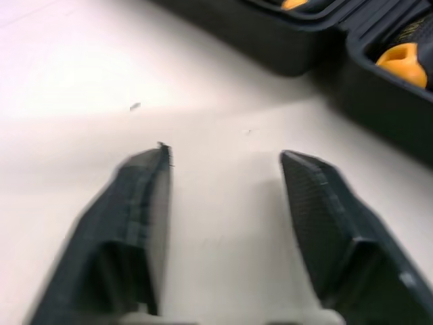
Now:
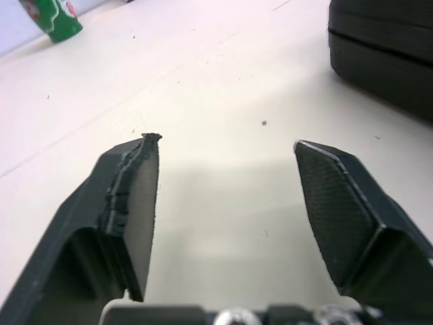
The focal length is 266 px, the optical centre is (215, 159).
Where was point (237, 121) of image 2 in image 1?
[71, 92]
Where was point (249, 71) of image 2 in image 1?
[96, 28]
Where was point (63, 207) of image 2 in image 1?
on the gripper
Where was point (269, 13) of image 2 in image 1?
out of view
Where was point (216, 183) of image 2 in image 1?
[29, 170]
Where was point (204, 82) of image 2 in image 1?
[45, 37]
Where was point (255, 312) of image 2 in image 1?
on the gripper
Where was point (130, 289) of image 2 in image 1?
on the gripper
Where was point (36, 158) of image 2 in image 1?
out of view
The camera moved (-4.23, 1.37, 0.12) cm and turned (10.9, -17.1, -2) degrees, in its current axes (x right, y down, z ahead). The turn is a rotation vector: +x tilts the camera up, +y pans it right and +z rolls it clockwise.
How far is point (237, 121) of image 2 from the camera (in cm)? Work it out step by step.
Match in image 1: (71, 92)
Lens distortion: small
With the camera's turn undone = (71, 92) rotated by (-10.9, 17.1, 2) degrees = (166, 145)
Shift in x = 166 - 237 = -71 px
Pixels from centre = 166 - 215 = -49 px
Depth = (focal length × move right - pixels from centre × move ahead) / shift = (266 × (-4.23) - (-49) × 0.12) / (-71) = (-1125.18 - (-5.88)) / (-71) = -1119.3 / (-71) = 15.8 cm
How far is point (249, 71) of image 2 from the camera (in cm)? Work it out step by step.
Match in image 1: (96, 28)
Lens distortion: small
With the camera's turn undone = (96, 28) rotated by (-10.9, 17.1, 2) degrees = (190, 91)
Shift in x = 190 - 249 = -59 px
Pixels from centre = 190 - 215 = -25 px
Depth = (focal length × move right - pixels from centre × move ahead) / shift = (266 × (-4.23) - (-25) × 0.12) / (-59) = (-1125.18 - (-3)) / (-59) = -1122.18 / (-59) = 19.0 cm
